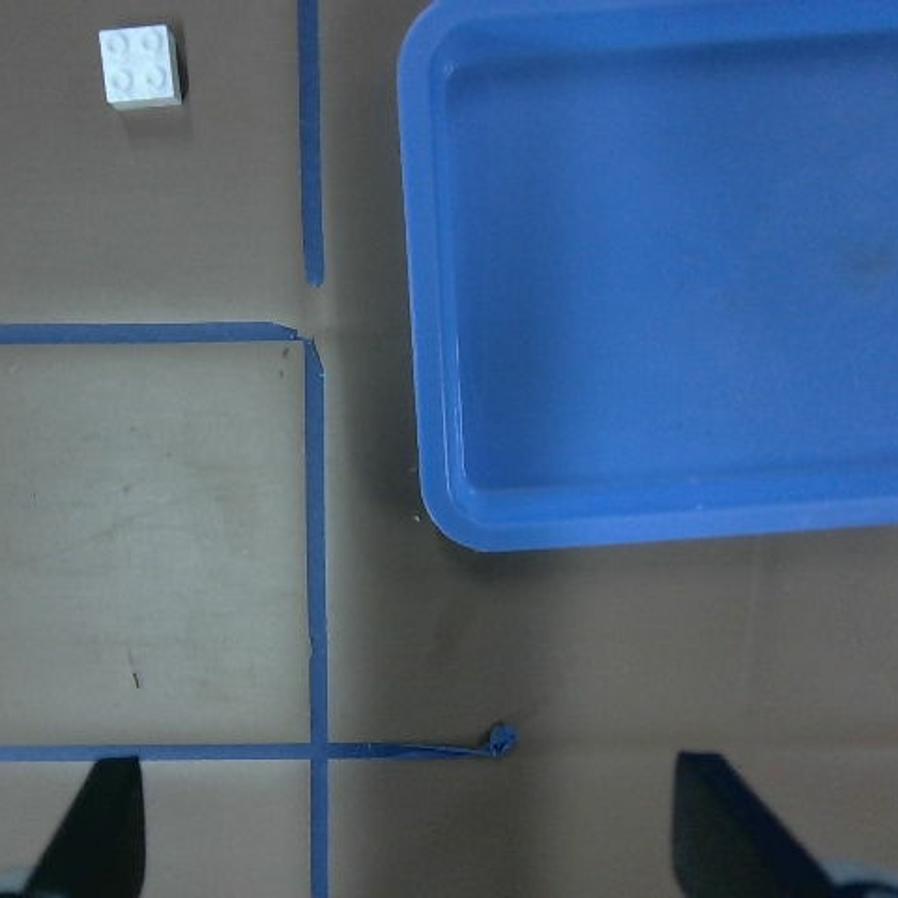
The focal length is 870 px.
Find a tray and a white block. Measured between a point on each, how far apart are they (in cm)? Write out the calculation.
Tray: pixel (674, 204), depth ≈ 43.5 cm
White block: pixel (139, 55), depth ≈ 41.4 cm
Offset in the image plane ≈ 27.1 cm
Depth offset = 43.5 − 41.4 = 2.1 cm
Distance = √(offset in the image plane² + depth offset²) = √(27.1² + 2.1²) = 27.2 cm
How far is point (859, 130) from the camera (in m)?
0.43
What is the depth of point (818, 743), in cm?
49.4
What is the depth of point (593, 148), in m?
0.43
